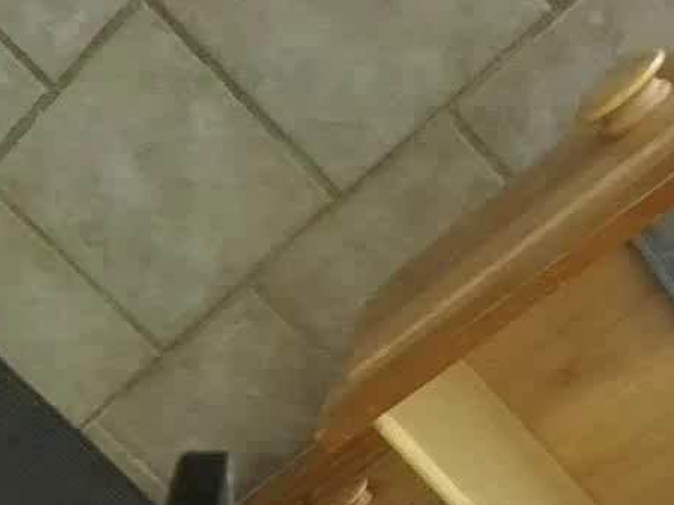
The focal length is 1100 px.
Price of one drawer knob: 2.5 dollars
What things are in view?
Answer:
An open wooden drawer, round wooden knobs, a tiled floor, a bit of blue-grey material and a dark area in the corner.
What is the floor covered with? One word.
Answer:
Tiles
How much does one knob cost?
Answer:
2.5 dollars
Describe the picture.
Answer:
A view looking down at an open wooden drawer with round knobs above a greyish floor, with dark areas at the lower left.
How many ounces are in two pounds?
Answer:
32 ounces
Compare the surface at (145,191) with the pulled-out drawer at pixel (519,269): which one is closer to the camera? Tell me briefly.
Answer:
The pulled-out drawer at pixel (519,269).
